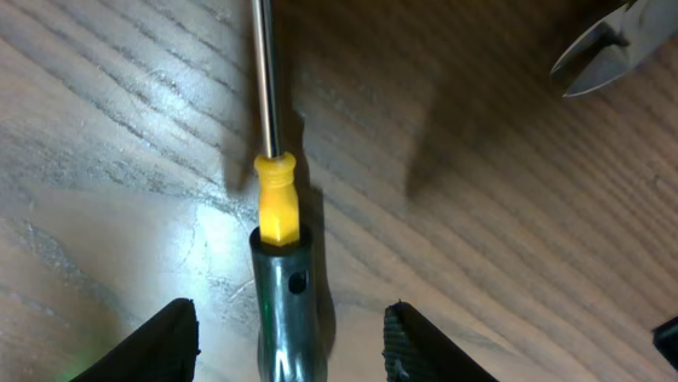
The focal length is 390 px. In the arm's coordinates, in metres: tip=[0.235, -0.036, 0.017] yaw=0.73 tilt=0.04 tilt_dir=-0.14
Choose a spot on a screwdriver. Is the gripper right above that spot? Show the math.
Screwdriver: at (292, 357)
Spot straight below the gripper: (288, 284)
Error right in the image ~ 0.001 m
Error up in the image ~ -0.027 m
Image right, in the arm's axes = (cos(yaw), sin(yaw)) = (cos(0.73), sin(0.73)) = (0.745, 0.667)
Image up, in the arm's axes = (-sin(yaw), cos(yaw)) = (-0.667, 0.745)
Move = error right * image right + error up * image up = 0.001 * (0.745, 0.667) + (-0.027) * (-0.667, 0.745) = (0.019, -0.019) m
Goal = tip + move = (0.235, -0.036) + (0.019, -0.019) = (0.254, -0.055) m
Length of the move = sqrt(0.019**2 + (-0.019)**2) = 0.027 m
Lined up (within 0.02 m)? 0.027 >= 0.02, so no
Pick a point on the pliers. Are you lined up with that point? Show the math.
Pliers: at (625, 36)
Spot straight below the gripper: (288, 284)
Error right in the image ~ 0.072 m
Error up in the image ~ 0.063 m
Image right, in the arm's axes = (cos(yaw), sin(yaw)) = (cos(0.73), sin(0.73)) = (0.745, 0.667)
Image up, in the arm's axes = (-sin(yaw), cos(yaw)) = (-0.667, 0.745)
Move = error right * image right + error up * image up = 0.072 * (0.745, 0.667) + 0.063 * (-0.667, 0.745) = (0.012, 0.095) m
Goal = tip + move = (0.235, -0.036) + (0.012, 0.095) = (0.247, 0.059) m
Length of the move = sqrt(0.012**2 + 0.095**2) = 0.096 m
Lined up (within 0.02 m)? 0.096 >= 0.02, so no
